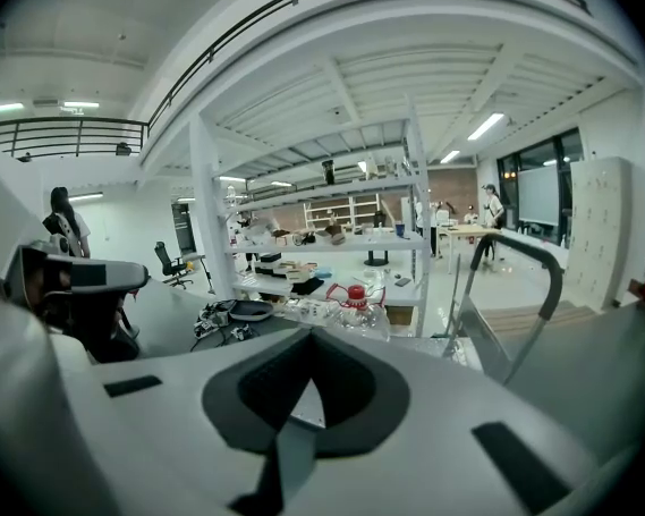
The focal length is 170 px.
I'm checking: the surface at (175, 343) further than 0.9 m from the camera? Yep
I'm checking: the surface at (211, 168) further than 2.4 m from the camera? Nope
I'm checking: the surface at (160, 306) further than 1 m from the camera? Yep
